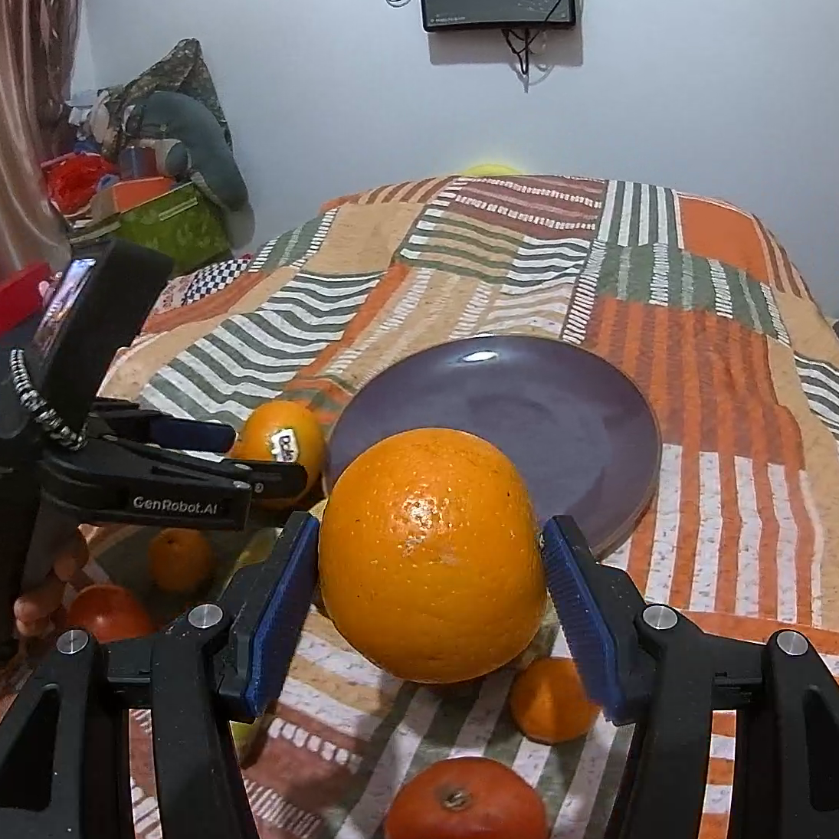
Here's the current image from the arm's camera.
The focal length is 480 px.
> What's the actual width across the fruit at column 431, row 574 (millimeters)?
51
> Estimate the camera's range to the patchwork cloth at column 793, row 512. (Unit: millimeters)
204
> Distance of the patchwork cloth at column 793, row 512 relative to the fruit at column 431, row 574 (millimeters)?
233
